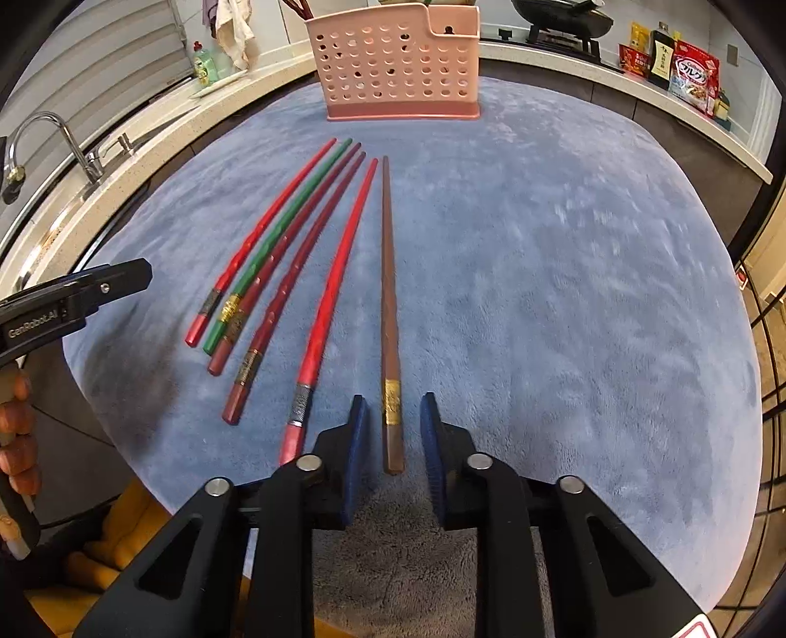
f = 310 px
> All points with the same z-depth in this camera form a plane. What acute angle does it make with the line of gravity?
57 degrees.
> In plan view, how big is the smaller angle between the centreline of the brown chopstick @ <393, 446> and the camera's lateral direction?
88 degrees.
